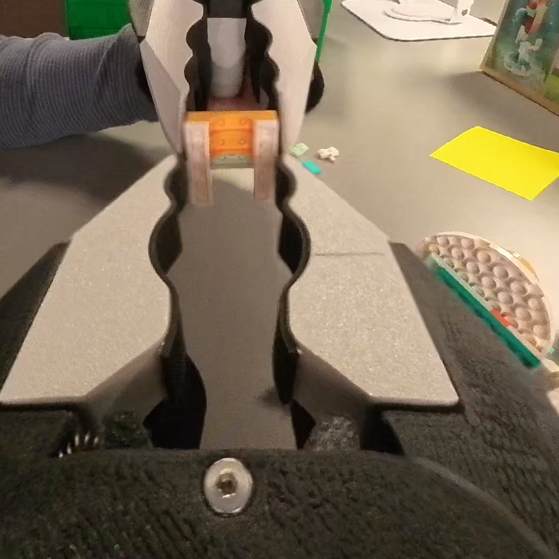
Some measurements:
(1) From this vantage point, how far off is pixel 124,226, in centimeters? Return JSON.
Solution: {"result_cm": 10}
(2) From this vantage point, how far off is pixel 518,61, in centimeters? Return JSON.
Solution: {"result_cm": 42}
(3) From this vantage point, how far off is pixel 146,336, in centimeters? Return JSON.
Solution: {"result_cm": 7}
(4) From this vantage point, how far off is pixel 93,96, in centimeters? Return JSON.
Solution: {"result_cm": 28}
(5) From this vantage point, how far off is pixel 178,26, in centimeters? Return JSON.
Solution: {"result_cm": 17}
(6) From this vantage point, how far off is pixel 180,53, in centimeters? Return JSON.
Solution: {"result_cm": 16}
